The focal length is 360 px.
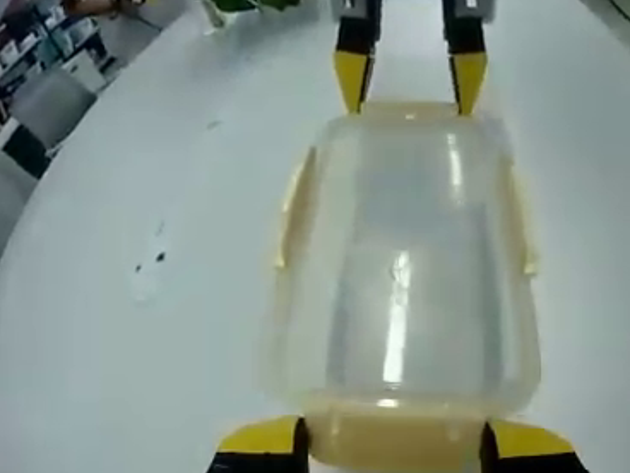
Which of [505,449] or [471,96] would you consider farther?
[471,96]

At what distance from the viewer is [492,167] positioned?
0.240m

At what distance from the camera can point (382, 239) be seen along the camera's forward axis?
0.235 meters

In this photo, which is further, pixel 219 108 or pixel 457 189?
pixel 219 108

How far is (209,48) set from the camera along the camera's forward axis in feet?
2.309

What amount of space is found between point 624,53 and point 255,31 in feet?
2.217

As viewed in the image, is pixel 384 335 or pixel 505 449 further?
pixel 384 335

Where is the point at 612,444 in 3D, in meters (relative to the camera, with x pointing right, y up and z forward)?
(0.175, -0.131, 0.138)

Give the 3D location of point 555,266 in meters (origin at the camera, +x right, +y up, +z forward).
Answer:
(0.171, -0.021, 0.219)

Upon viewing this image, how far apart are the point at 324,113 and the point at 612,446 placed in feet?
1.366

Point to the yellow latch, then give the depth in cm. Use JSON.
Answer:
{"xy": [394, 439], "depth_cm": 10.4}

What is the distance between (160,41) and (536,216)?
1.156 m

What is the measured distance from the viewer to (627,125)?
10.29 inches

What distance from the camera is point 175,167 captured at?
0.449 m

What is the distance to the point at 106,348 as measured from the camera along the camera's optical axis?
0.319m

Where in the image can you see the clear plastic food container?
(406,276)

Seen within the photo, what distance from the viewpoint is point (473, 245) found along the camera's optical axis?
8.45 inches

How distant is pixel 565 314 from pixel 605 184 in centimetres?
13.6

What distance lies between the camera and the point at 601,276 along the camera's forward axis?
0.655 feet

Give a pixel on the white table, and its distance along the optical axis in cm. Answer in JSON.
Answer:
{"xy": [142, 336], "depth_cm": 31.0}
